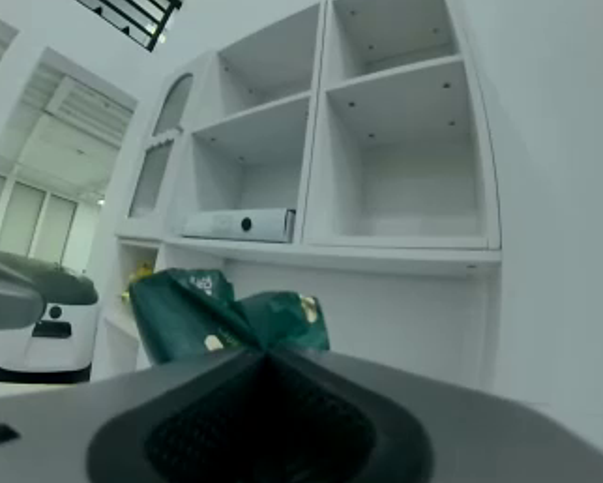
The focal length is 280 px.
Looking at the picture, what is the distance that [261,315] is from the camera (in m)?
0.125

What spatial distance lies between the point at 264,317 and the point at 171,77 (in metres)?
1.096

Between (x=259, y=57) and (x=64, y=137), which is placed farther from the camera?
(x=64, y=137)

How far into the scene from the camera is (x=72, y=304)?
92.6 centimetres

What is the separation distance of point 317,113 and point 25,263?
49.01 inches

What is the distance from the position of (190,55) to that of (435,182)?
165.1cm

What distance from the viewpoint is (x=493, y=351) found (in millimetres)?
314

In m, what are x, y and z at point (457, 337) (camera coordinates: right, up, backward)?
(0.310, -0.194, -0.531)

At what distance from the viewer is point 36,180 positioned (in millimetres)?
4191

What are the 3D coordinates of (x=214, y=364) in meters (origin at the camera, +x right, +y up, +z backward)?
(-0.030, -0.044, -0.095)

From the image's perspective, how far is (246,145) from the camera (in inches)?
29.96

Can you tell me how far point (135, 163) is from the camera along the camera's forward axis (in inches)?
33.33

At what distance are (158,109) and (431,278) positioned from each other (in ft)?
3.282

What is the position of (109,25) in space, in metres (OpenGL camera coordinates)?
(-1.422, 1.617, -1.459)

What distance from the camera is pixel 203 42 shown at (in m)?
1.396

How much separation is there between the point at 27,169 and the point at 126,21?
4.208 m

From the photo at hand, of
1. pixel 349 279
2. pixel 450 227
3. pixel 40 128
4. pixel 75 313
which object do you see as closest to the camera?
pixel 450 227

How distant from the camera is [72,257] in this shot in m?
4.973

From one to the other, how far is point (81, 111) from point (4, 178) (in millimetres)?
4510

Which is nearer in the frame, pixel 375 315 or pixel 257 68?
pixel 375 315

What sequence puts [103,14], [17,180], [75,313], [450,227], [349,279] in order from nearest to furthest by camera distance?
1. [450,227]
2. [349,279]
3. [75,313]
4. [103,14]
5. [17,180]

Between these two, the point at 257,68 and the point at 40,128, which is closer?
the point at 257,68

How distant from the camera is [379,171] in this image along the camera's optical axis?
26.57 inches
